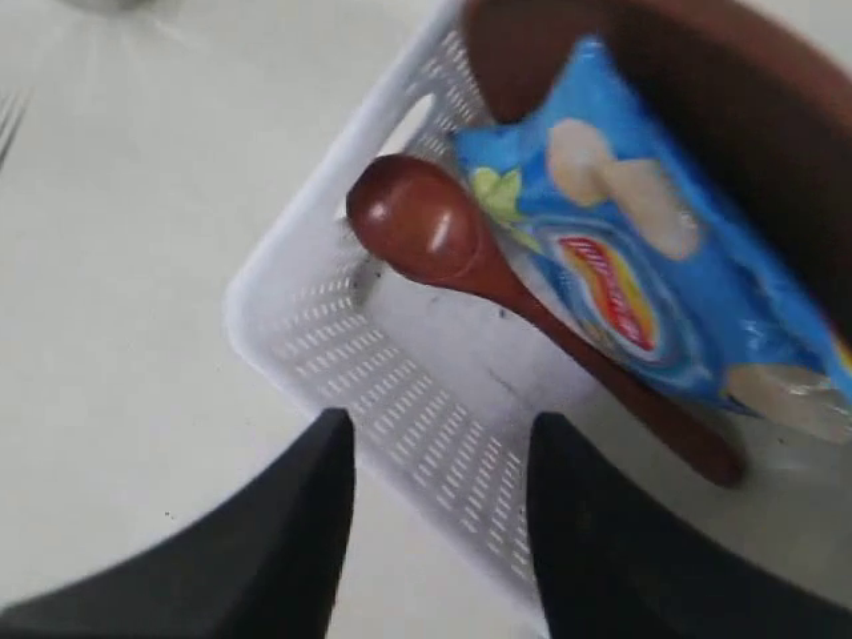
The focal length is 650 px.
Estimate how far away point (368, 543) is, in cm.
29.4
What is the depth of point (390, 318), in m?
0.281
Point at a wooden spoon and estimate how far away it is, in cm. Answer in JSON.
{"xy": [413, 216], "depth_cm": 21.4}
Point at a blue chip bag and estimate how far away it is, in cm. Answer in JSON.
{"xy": [652, 258], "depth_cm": 16.8}
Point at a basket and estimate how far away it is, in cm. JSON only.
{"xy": [442, 378], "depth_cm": 27.9}
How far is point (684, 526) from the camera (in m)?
0.081
